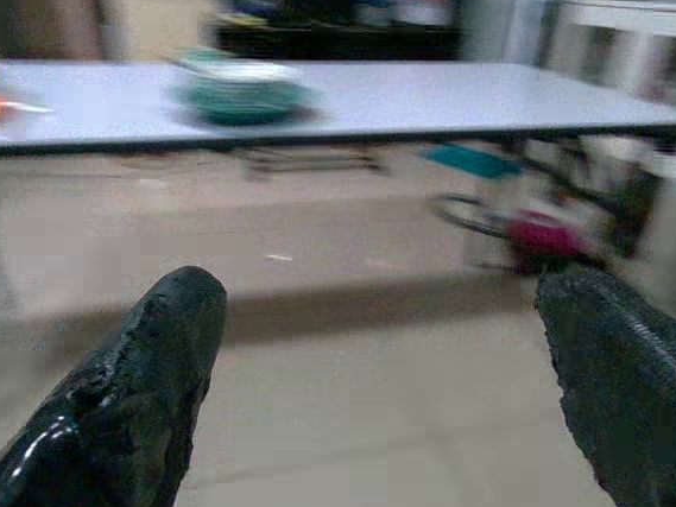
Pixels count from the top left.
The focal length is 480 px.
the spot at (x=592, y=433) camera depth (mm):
83
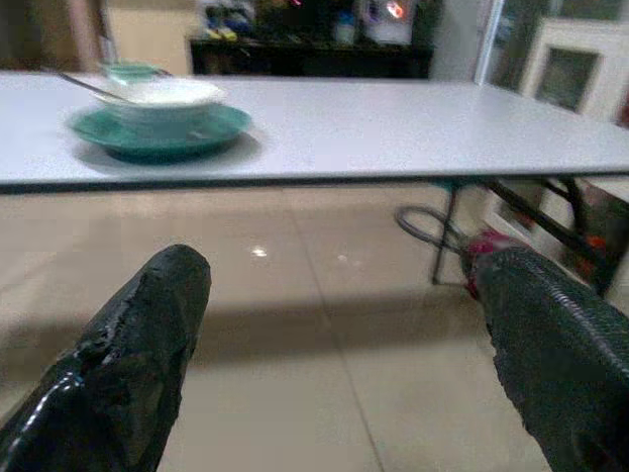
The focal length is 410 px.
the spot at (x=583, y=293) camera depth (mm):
72
